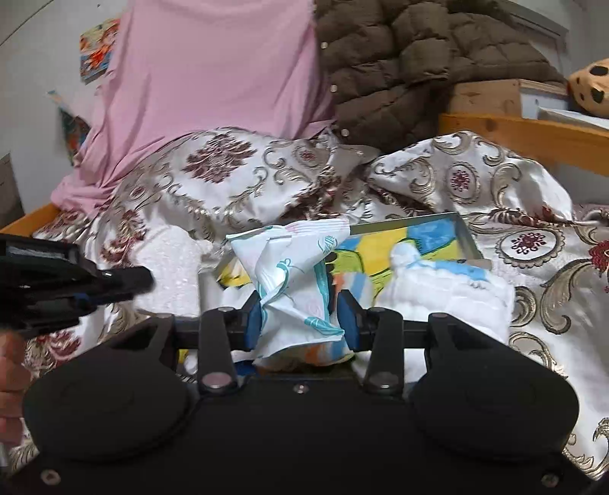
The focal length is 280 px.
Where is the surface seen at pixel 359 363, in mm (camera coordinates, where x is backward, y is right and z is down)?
(-179, 39, 89)

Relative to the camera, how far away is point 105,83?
71.3 cm

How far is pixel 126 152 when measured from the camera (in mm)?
764

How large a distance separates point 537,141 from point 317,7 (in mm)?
702

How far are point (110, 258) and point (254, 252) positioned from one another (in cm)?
46.5

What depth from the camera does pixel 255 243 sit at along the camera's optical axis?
0.497 feet

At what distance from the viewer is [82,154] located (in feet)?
2.059

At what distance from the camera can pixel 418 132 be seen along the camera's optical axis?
0.586 metres

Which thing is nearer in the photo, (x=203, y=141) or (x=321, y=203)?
(x=321, y=203)

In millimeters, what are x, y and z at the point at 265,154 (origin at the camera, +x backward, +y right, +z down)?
(-595, -83, -173)

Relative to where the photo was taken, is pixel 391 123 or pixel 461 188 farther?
pixel 391 123

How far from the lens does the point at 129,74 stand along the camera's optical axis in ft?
2.522

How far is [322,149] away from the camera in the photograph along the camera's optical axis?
644 millimetres

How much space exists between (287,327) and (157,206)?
478 millimetres

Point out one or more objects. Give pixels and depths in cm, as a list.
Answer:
- white padded cloth (441,289): 18.0 cm
- pink sheet (213,76): 85.0 cm
- shallow metal tray (466,237): 30.6 cm
- crumpled white packet (293,281): 14.1 cm

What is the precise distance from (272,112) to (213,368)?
968mm

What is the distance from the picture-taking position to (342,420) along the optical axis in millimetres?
45

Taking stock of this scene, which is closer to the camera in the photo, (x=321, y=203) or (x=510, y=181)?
(x=510, y=181)
